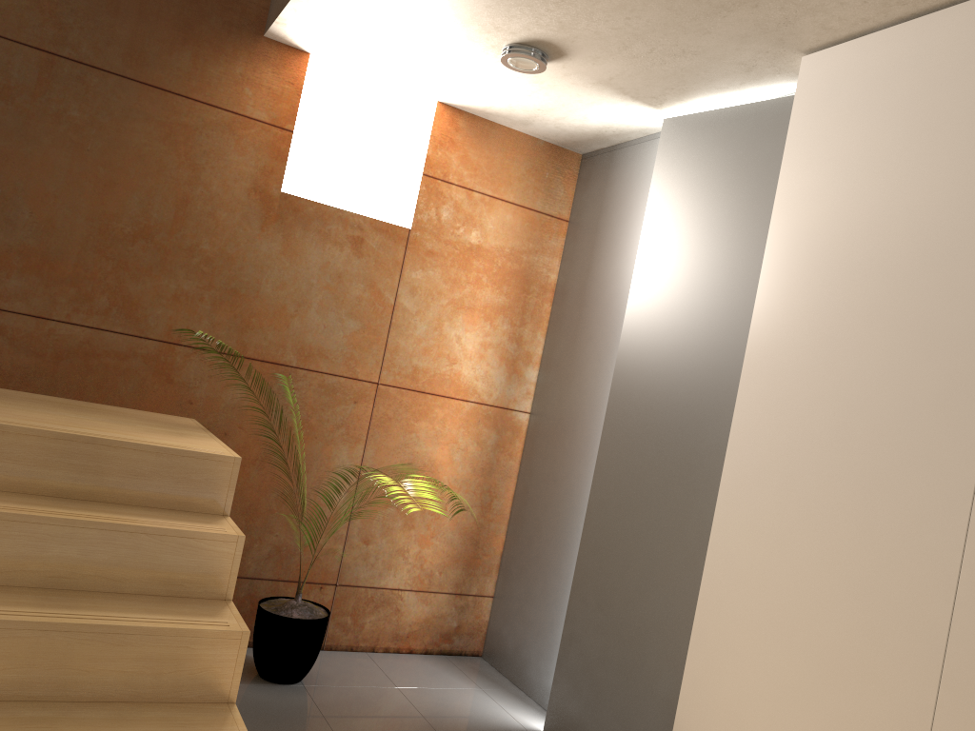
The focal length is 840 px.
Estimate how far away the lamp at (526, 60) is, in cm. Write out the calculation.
Edges: (501, 53), (547, 62)
Real span ≈ 17.1 cm
Span in the image = √((547 − 501)² + (62 − 53)²) = 47 px
Depth = focal length × real span ÷ span in the image = 840 × 17.1 ÷ 47 = 305.6 cm
